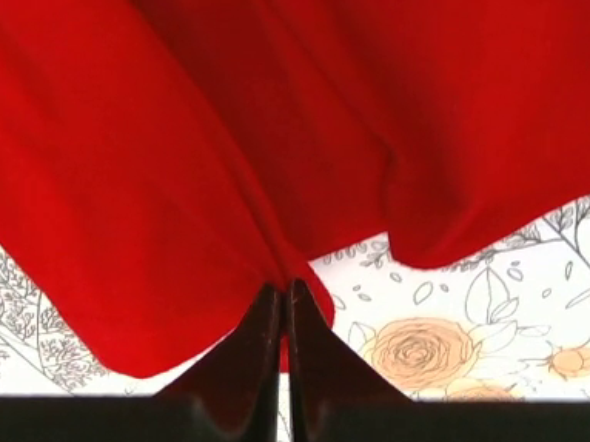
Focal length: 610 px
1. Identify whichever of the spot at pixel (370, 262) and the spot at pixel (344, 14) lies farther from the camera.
The spot at pixel (370, 262)
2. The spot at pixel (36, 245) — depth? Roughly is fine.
Approximately 7 inches
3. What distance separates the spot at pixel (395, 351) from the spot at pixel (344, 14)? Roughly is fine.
Approximately 5 inches
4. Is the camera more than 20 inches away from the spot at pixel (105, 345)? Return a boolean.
False
